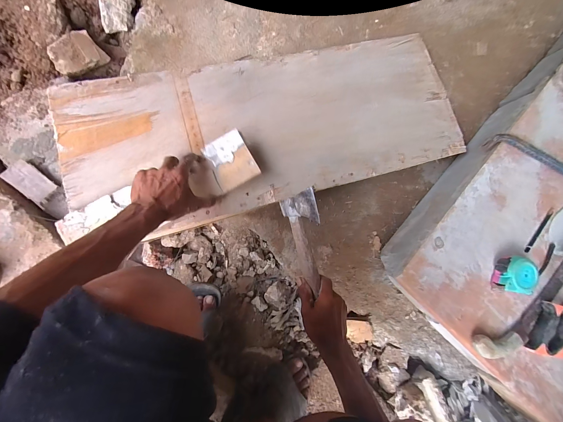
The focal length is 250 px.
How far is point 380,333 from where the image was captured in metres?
0.646

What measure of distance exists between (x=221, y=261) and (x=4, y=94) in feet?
1.876

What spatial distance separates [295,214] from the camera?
431 mm

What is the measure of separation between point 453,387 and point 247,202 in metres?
0.756

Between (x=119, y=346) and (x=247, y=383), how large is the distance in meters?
0.558

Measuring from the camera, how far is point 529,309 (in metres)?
0.551

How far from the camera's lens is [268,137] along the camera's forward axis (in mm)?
566

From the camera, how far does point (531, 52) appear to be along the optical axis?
742 mm

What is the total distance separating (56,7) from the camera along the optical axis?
1.796ft

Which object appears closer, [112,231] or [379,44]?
[112,231]

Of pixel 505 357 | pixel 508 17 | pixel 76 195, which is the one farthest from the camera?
pixel 508 17

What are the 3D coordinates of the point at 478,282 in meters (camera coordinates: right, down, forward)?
(0.422, 0.153, 0.535)

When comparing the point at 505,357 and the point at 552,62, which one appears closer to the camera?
the point at 505,357

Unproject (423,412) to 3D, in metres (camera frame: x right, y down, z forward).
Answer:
(0.340, 0.483, 0.598)

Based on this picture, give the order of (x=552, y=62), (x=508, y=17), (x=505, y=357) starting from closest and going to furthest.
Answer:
(x=505, y=357)
(x=552, y=62)
(x=508, y=17)

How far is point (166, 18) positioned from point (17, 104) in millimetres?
369

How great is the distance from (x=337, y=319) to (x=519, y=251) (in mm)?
471

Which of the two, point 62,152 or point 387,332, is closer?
point 62,152

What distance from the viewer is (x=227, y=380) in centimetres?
56.9

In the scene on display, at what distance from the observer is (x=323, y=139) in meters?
0.579

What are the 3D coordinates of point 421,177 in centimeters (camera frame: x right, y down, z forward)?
(38.5, -9.1, 68.5)

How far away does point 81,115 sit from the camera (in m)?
0.514

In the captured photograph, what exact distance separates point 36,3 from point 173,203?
582 millimetres
